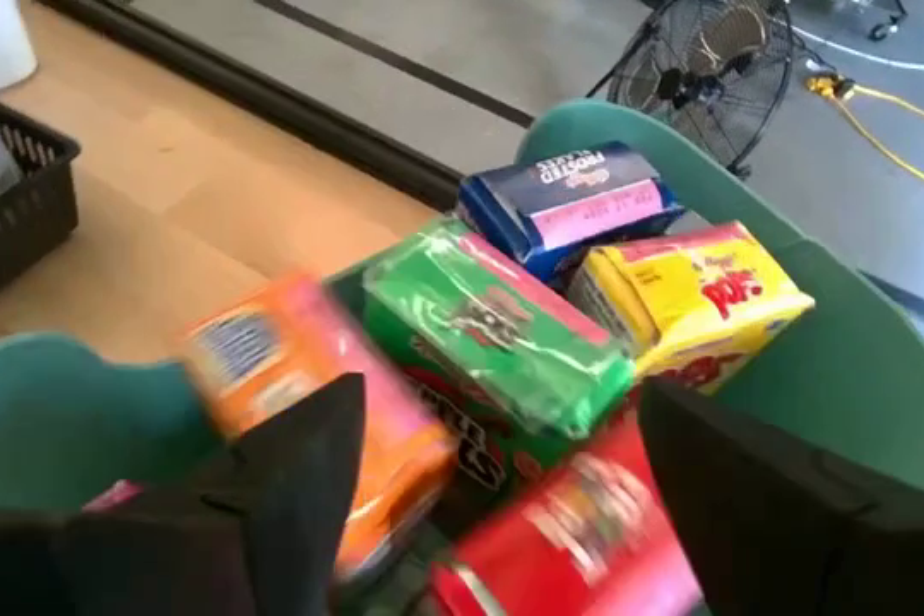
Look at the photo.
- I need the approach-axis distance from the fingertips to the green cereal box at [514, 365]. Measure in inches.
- Approx. 1.7 in
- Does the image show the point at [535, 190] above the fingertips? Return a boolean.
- True
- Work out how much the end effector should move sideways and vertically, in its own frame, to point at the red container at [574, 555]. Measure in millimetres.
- 18 mm to the right, then 47 mm down
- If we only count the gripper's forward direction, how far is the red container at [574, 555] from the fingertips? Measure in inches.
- Approx. 0.3 in
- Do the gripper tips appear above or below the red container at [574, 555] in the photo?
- Above
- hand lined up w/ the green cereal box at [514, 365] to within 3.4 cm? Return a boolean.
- True
